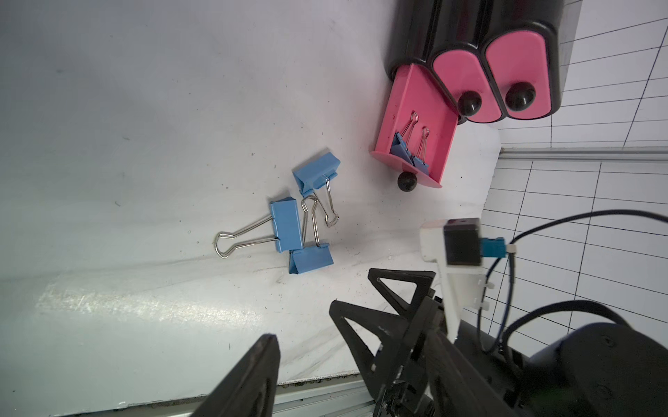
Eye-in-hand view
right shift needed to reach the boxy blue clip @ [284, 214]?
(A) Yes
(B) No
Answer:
B
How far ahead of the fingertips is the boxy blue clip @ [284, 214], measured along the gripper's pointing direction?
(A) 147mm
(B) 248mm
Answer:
A
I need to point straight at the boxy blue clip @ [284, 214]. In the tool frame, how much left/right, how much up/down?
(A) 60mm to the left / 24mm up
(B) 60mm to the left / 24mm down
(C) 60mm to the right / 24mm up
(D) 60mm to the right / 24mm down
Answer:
B
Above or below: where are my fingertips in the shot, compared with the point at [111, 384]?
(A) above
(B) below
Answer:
A
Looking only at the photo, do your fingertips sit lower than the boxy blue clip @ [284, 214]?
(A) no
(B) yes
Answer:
B
